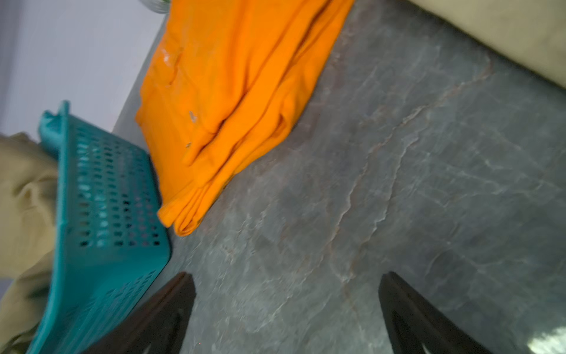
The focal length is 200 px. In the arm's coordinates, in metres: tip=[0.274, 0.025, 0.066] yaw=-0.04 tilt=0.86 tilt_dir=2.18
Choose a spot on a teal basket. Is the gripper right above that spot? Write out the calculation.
Teal basket: at (113, 251)
Where the gripper would land: (328, 265)
Error right in the picture ~ -0.199 m
Error up in the picture ~ -0.002 m
Picture right, in the arm's axes = (cos(yaw), sin(yaw)) = (cos(-0.04), sin(-0.04)) = (0.999, -0.040)
Picture up, in the arm's axes = (-sin(yaw), cos(yaw)) = (0.040, 0.999)
Move = error right * picture right + error up * picture up = -0.199 * (0.999, -0.040) + (-0.002) * (0.040, 0.999) = (-0.199, 0.006) m
Goal = tip + move = (0.274, 0.025) + (-0.199, 0.006) = (0.075, 0.031) m
Length of the move = sqrt((-0.199)**2 + 0.006**2) = 0.199 m
Lined up (within 0.02 m)? 0.199 >= 0.02, so no
